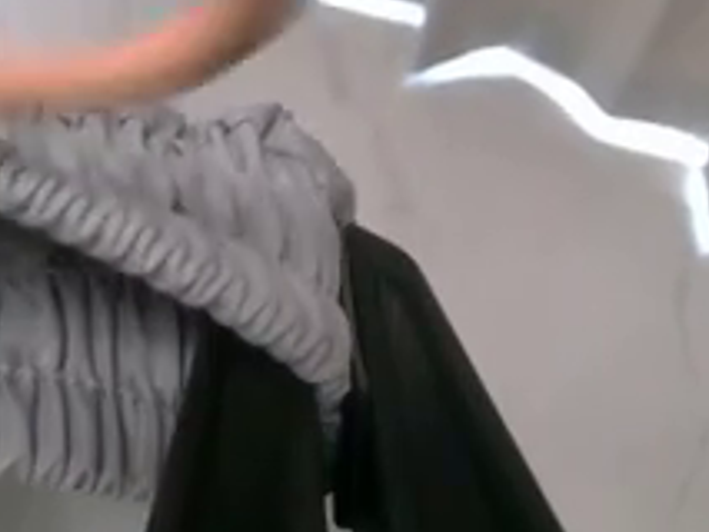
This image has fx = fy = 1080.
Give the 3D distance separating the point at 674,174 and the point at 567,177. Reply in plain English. The distance is about 0.13 m.
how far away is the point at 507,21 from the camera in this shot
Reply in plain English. Roughly 1.37 m.
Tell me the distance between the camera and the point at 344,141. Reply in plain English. It's roughly 1.32 m from the lens.
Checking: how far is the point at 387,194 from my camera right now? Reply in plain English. Maybe 1.29 m.
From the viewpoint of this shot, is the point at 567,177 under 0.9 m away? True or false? false
